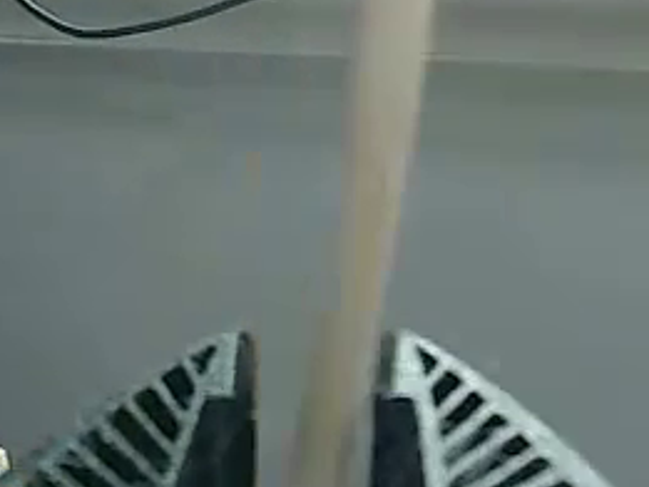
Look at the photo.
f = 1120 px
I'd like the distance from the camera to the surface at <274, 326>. Roughly 16.8 inches
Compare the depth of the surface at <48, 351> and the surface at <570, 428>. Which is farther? The surface at <48, 351>
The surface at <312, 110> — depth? Roughly 15.5 inches
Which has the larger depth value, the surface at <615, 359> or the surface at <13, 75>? The surface at <13, 75>
